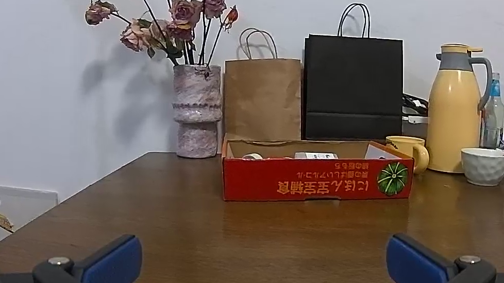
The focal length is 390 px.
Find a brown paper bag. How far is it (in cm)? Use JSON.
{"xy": [263, 90], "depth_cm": 101.3}
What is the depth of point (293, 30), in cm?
104.8
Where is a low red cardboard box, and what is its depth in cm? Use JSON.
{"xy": [369, 169], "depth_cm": 62.6}
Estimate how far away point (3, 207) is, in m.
1.132
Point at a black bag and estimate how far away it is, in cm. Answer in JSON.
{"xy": [351, 78], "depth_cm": 95.7}
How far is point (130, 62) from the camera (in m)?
1.070
